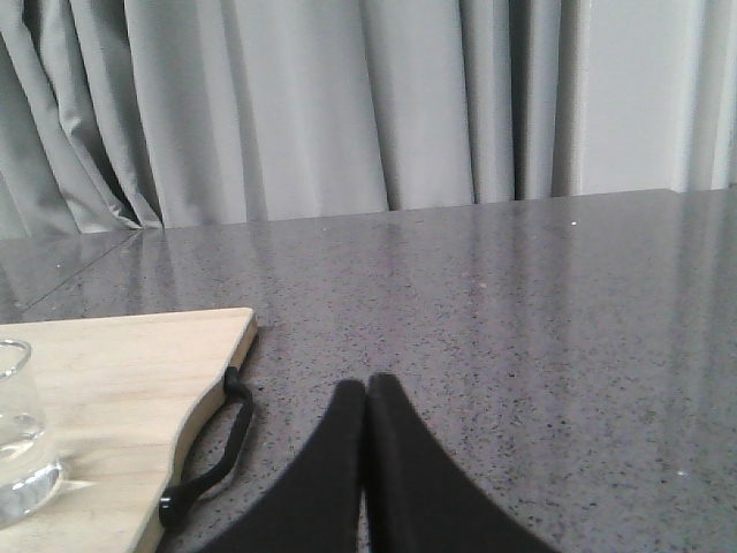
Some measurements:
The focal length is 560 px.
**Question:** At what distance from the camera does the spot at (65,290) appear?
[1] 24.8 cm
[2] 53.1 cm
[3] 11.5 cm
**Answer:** 2

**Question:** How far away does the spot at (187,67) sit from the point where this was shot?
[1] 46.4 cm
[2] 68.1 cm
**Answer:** 2

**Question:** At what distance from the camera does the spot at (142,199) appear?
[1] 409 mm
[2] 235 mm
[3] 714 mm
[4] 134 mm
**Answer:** 3

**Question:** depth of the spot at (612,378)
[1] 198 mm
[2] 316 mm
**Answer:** 2

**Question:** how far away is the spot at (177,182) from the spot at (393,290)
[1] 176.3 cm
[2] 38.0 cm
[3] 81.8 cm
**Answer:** 2

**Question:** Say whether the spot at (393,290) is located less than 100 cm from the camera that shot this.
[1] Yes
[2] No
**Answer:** 1

